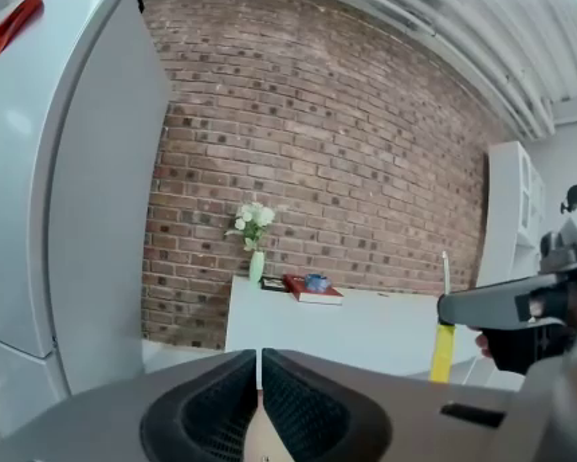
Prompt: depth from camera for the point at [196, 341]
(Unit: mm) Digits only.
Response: 800

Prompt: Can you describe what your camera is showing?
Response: I see a room with a tall brick wall, a low white cabinet holding flowers in a vase and a red book, a large pale cabinet or fridge on the left, and my dark gripper fingers at the bottom.

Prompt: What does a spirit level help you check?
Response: Whether a surface is level.

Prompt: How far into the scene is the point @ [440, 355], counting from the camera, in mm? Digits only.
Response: 142

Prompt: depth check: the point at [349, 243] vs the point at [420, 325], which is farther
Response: point at [349, 243]

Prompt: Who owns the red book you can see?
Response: I can't tell from the photo.

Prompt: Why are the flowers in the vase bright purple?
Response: They aren't purple; the flowers are white.

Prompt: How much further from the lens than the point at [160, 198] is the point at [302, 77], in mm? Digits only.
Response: 152

